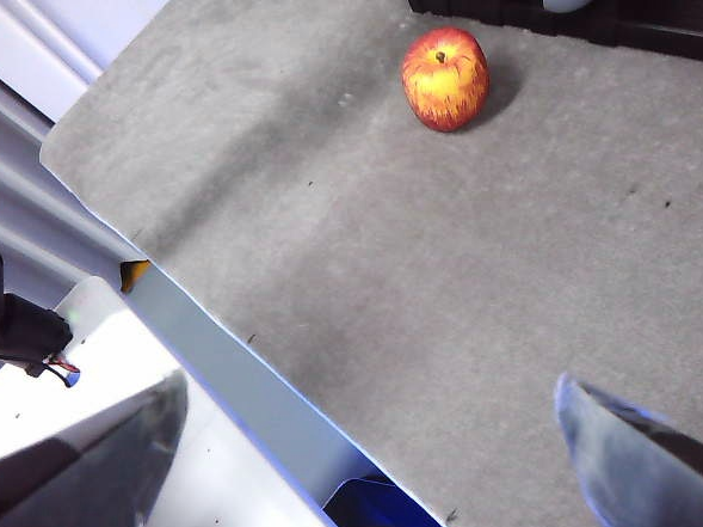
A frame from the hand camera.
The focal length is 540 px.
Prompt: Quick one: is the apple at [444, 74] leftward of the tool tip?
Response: no

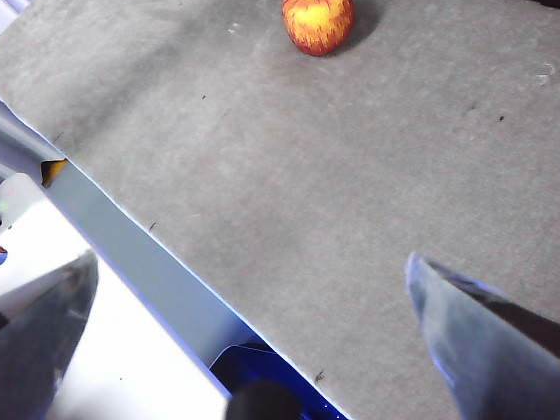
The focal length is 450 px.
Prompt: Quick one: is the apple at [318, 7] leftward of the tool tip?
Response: no

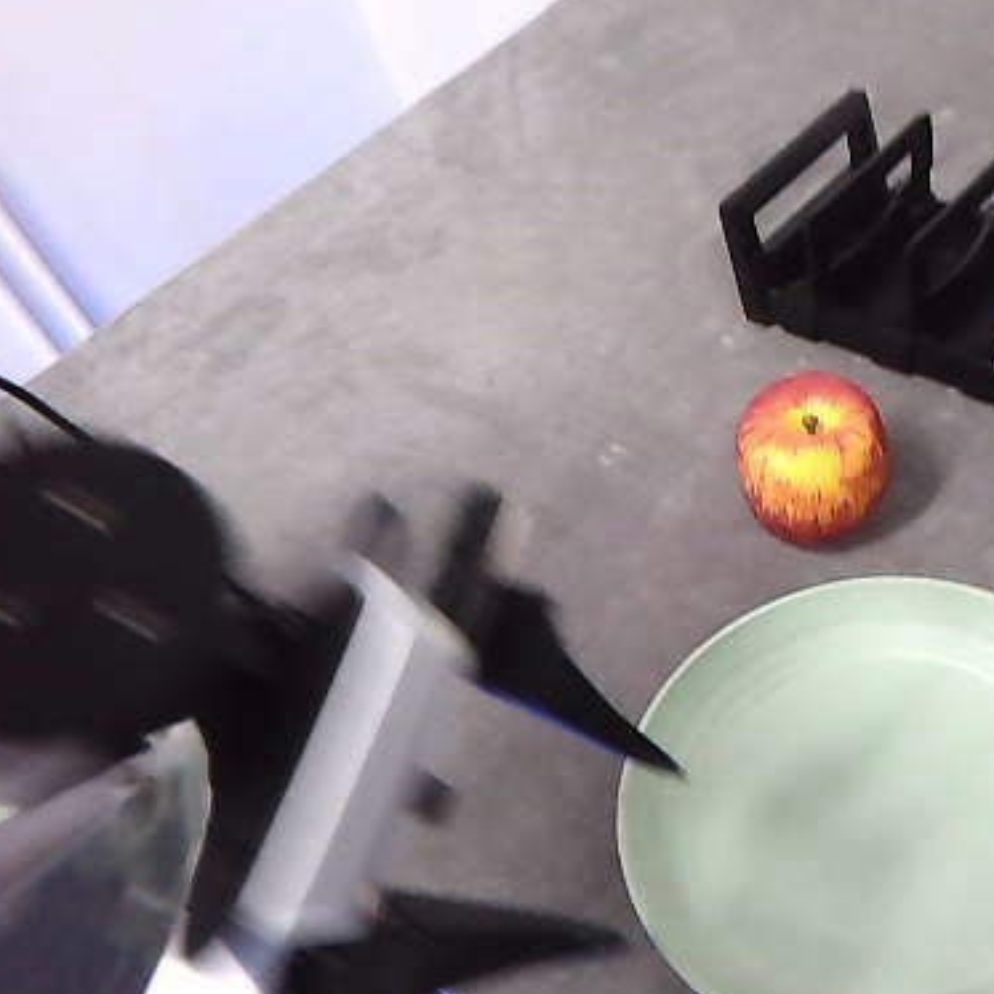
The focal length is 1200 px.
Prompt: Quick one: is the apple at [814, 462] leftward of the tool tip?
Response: no

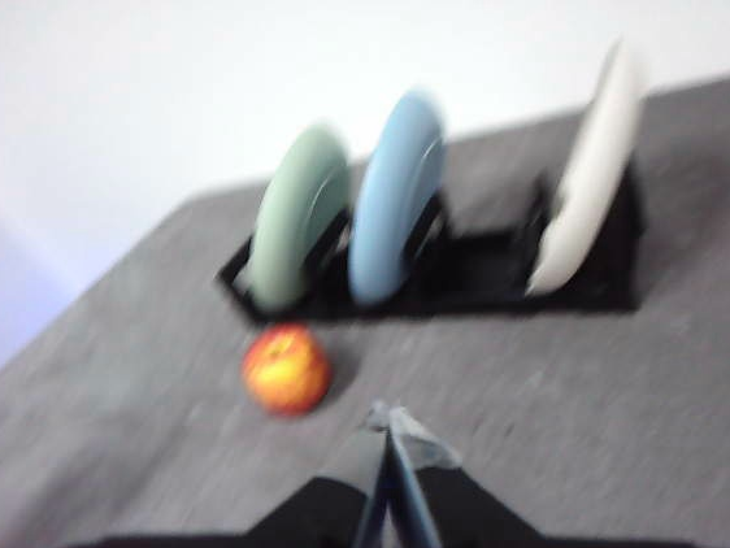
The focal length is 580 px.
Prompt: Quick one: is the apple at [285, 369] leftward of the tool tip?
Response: yes

